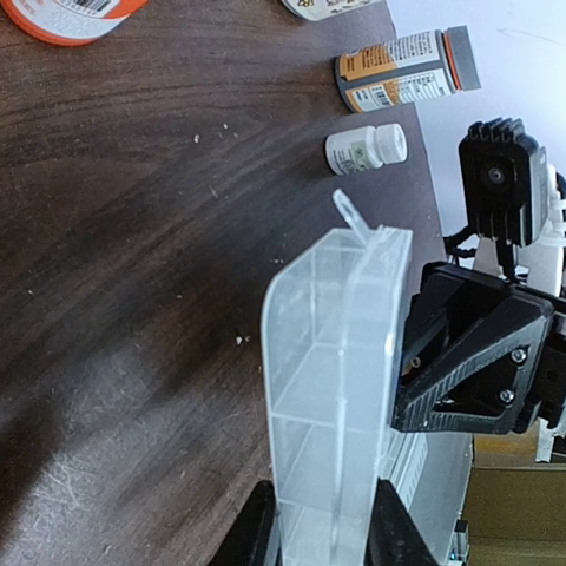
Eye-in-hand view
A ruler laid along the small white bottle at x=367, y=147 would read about 54mm.
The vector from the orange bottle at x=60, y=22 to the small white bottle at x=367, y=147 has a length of 193mm.
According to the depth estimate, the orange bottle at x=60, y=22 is 81mm from the camera.
